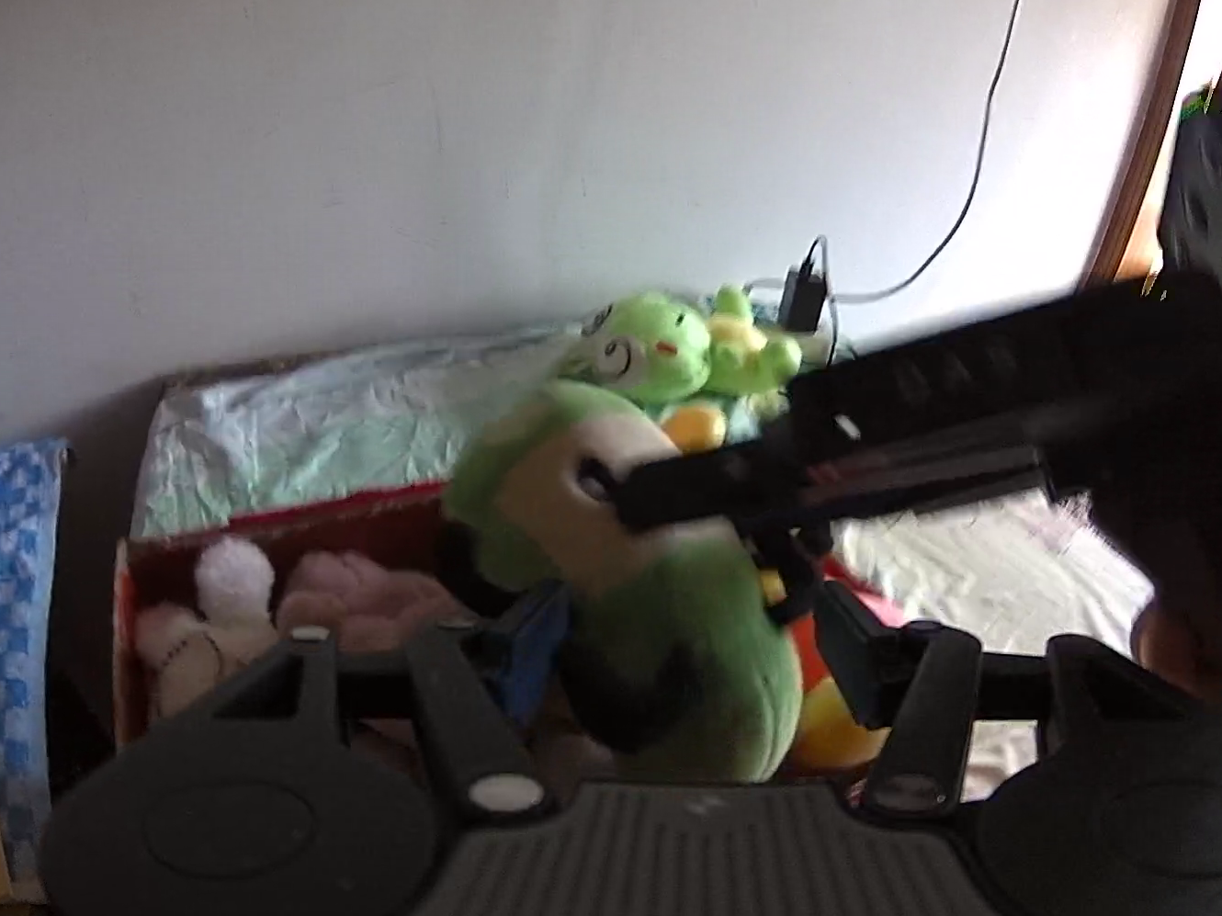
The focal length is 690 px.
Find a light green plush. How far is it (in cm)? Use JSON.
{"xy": [646, 349], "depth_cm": 55.8}
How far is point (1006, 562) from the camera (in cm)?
52.3
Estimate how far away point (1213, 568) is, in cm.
10.6
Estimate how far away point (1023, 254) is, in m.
1.17
